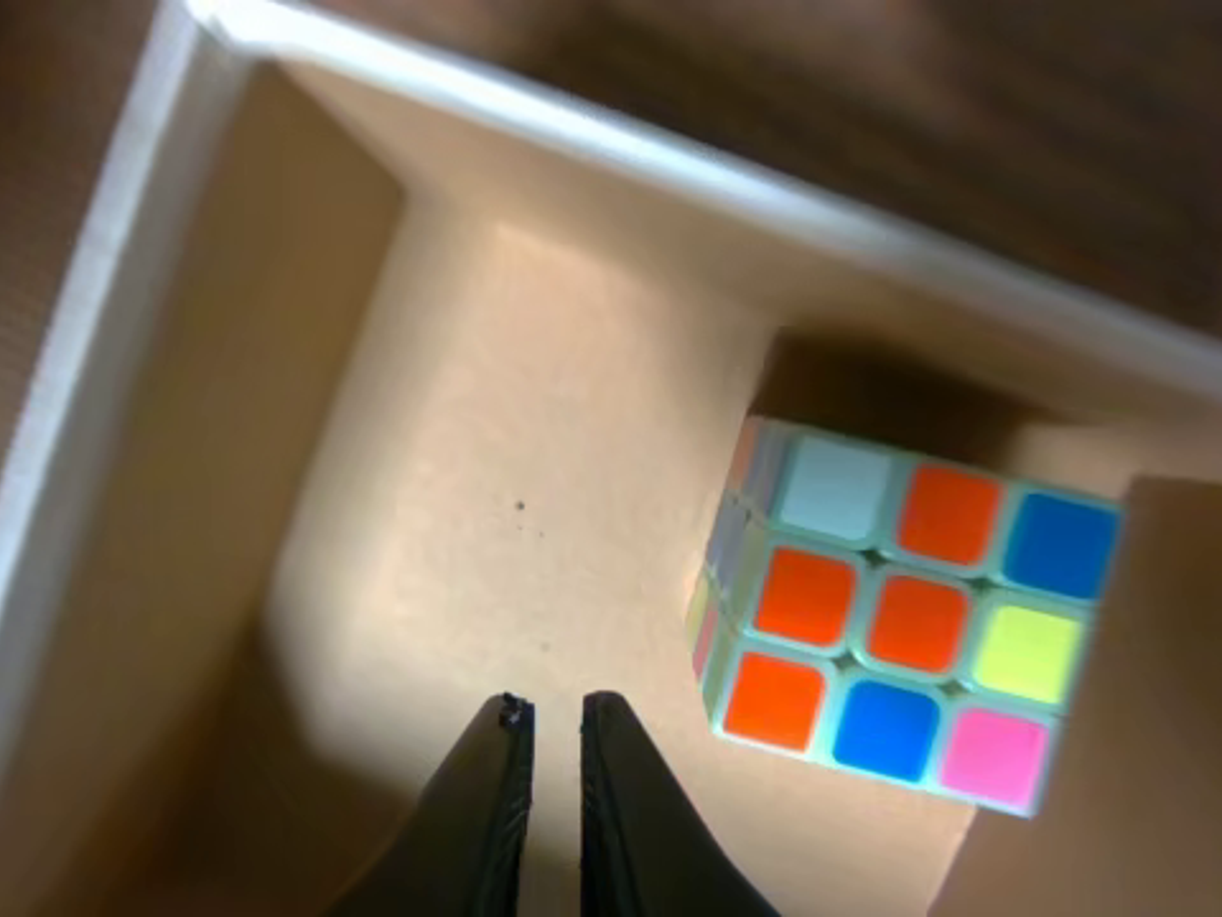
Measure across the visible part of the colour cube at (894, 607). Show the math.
Real span: about 5.4 cm
Endpoints: (853, 769), (932, 458)
Apparent span = sqrt((932 - 853)^2 + (769 - 458)^2) = 321 px
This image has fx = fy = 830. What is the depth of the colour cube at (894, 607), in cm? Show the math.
Distance = focal length * real span / apparent span = 830 * 5.4 / 321 = 14.0 cm
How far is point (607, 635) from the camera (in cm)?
20.1
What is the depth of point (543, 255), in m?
0.19
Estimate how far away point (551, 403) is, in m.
0.20
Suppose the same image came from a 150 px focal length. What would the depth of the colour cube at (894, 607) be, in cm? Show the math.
Distance = focal length * real span / apparent span = 150 * 5.4 / 321 = 2.5 cm
